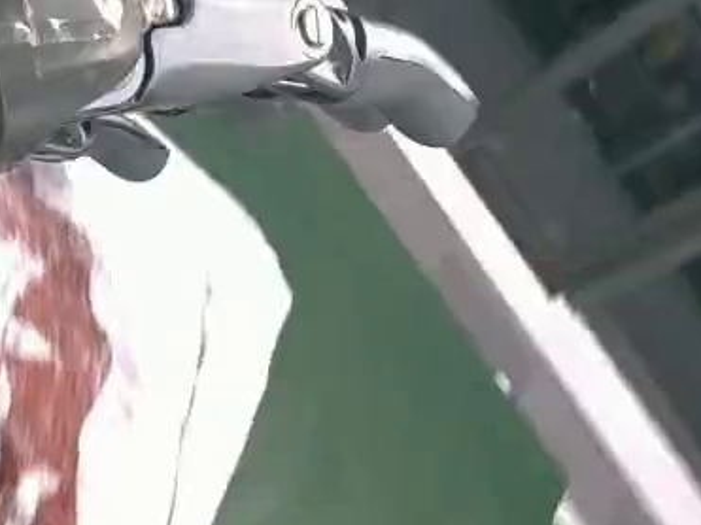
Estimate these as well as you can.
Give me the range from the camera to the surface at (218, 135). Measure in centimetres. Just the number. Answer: 58
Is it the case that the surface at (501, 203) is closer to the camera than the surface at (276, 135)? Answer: No.
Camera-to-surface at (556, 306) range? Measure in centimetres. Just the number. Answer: 246
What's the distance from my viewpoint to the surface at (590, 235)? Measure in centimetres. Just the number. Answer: 248
